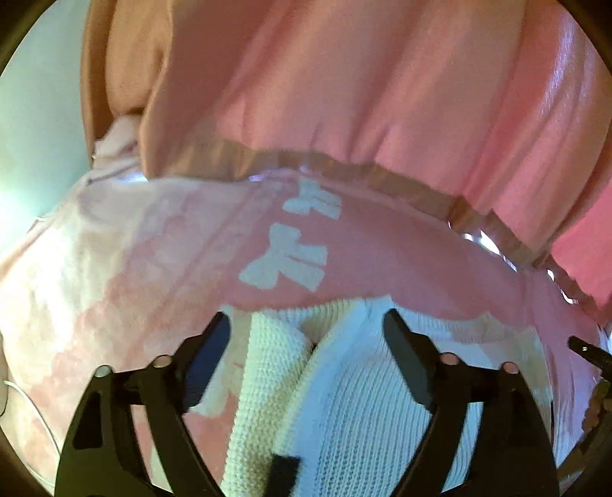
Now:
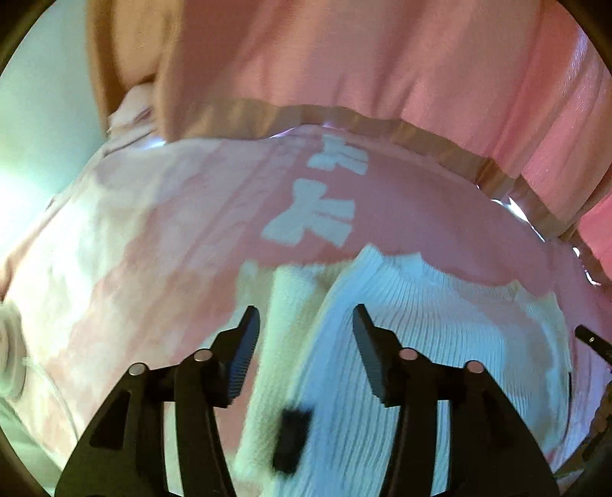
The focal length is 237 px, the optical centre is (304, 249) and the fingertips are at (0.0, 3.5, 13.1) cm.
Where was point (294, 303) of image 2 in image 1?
[271, 345]
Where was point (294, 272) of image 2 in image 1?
[271, 315]
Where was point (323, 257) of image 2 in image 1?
[297, 301]
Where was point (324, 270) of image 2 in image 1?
[299, 314]
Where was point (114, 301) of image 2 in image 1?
[98, 335]
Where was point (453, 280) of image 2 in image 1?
[424, 319]
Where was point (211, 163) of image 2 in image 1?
[191, 203]
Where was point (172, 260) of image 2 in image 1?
[153, 300]
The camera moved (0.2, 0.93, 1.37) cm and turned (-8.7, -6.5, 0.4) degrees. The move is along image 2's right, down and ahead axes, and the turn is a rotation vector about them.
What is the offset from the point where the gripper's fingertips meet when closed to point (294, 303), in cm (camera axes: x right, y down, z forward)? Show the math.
Match in image 1: (271, 345)
Lens distortion: small
Corrected for the turn = (271, 345) rotated by (8.7, 6.5, -0.4) degrees = (300, 305)
Disparity in x = 300 - 294 = 6 px, too small to triangulate
Depth: about 18.4 cm
Right of the camera = (x - centre x) * depth / focal length = (294 - 304) * 18.4 / 237 = -0.8 cm
Down from the camera = (y - centre y) * depth / focal length = (303 - 249) * 18.4 / 237 = 4.2 cm
From the fingertips = (right, down, depth) - fingertips = (-0.8, 4.2, 18.4) - (0.0, 3.5, 13.1) = (-0.8, 0.7, 5.3) cm
Between the fingers? no
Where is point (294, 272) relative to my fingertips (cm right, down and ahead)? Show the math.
Match in image 1: (271, 315)
Lens distortion: small
Corrected for the turn = (271, 315) rotated by (8.7, 6.5, -0.4) degrees = (299, 277)
Disparity in x = 299 - 294 = 5 px, too small to triangulate
Depth: about 20.2 cm
Right of the camera = (x - centre x) * depth / focal length = (294 - 304) * 20.2 / 237 = -0.9 cm
Down from the camera = (y - centre y) * depth / focal length = (272 - 249) * 20.2 / 237 = 2.0 cm
From the fingertips = (right, down, depth) - fingertips = (-0.9, 2.0, 20.2) - (0.0, 3.5, 13.1) = (-0.9, -1.5, 7.1) cm
Between the fingers? no
